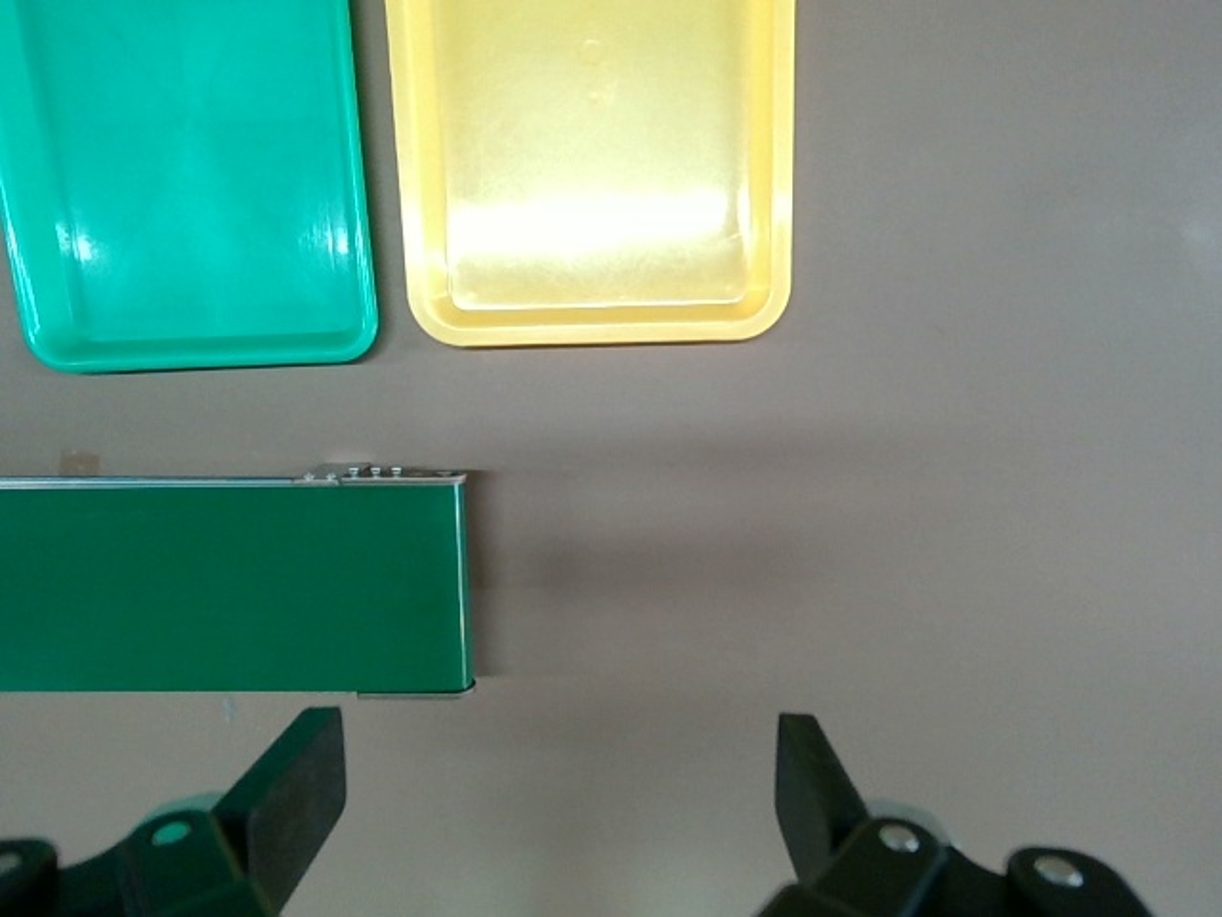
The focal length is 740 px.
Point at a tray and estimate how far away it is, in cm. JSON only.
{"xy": [596, 148], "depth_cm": 51.5}
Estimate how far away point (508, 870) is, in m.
0.62
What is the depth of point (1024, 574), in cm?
57.1
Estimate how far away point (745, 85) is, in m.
0.51
